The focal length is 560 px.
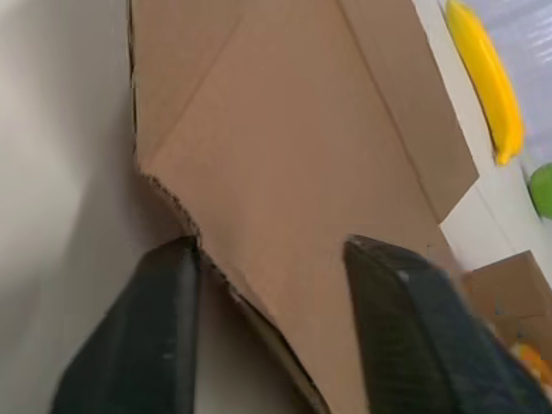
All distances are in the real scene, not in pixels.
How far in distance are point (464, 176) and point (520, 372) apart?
0.920 ft

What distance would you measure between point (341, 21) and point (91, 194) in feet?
0.668

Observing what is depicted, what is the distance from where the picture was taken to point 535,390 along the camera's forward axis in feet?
0.211

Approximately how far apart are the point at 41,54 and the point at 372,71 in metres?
0.214

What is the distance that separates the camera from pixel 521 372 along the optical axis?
0.065 meters

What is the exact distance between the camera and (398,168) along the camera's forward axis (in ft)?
0.952

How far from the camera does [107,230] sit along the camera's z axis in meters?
0.107

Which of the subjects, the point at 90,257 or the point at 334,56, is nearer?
the point at 90,257

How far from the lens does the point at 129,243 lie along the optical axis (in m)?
0.110

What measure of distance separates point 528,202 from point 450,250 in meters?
0.405

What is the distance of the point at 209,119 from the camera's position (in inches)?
5.49

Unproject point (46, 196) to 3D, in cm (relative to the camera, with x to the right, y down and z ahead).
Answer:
(-4.1, -0.2, 9.8)

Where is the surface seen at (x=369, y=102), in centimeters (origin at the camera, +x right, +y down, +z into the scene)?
(4.5, -5.1, 28.2)

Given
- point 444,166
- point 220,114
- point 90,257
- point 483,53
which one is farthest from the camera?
point 483,53

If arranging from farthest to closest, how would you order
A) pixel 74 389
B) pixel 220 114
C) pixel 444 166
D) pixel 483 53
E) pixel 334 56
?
pixel 483 53
pixel 444 166
pixel 334 56
pixel 220 114
pixel 74 389

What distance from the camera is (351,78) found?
0.269m

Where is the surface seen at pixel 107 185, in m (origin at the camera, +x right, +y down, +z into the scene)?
(-0.034, -0.004, 0.110)

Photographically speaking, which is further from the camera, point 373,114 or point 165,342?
point 373,114

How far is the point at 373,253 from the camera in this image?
0.286ft

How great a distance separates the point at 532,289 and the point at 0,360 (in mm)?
329

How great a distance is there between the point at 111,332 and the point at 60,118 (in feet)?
0.176

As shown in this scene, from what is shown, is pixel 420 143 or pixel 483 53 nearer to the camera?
pixel 420 143

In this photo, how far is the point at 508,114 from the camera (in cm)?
59.6
